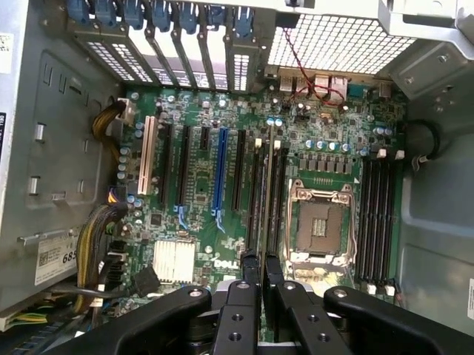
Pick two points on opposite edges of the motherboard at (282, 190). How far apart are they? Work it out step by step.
True size ≈ 31.4 cm
Endpoints: (114, 193), (400, 188)
Apparent size = √((400 - 114)² + (193 - 188)²) = 286 px
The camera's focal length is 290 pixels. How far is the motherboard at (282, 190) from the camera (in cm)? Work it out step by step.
Depth = focal length × true size / apparent size = 290 × 31.4 / 286 = 31.8 cm
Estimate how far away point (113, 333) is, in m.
0.078
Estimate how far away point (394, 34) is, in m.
0.199
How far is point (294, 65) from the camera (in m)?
0.293
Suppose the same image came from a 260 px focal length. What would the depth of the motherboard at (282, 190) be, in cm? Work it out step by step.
Depth = focal length × true size / apparent size = 260 × 31.4 / 286 = 28.5 cm
